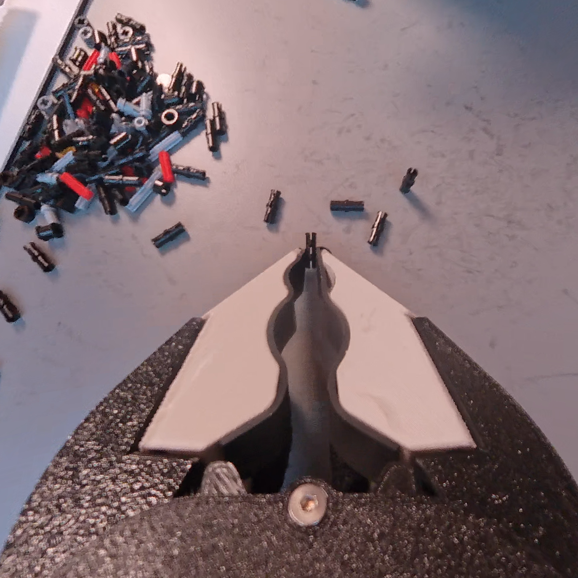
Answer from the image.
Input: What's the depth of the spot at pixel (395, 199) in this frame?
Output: It's 16.0 centimeters away.
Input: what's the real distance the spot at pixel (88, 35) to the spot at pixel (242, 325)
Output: approx 19.5 centimeters
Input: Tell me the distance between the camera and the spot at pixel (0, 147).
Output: Around 18.3 centimeters.
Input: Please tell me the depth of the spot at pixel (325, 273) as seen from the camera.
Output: Depth: 12.5 centimeters.
